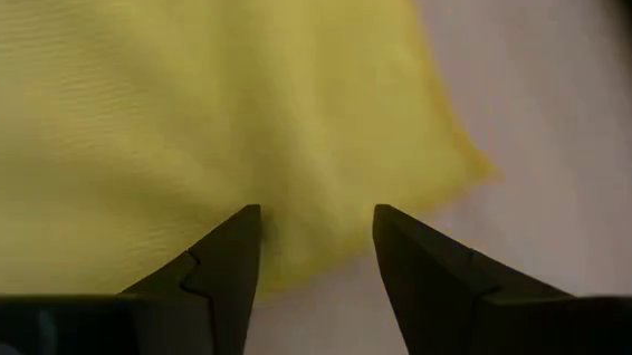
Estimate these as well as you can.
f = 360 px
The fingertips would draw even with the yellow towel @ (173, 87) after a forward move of 0.6 inches.
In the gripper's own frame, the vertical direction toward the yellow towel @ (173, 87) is up.
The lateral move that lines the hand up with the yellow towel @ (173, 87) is 1.8 inches to the left.
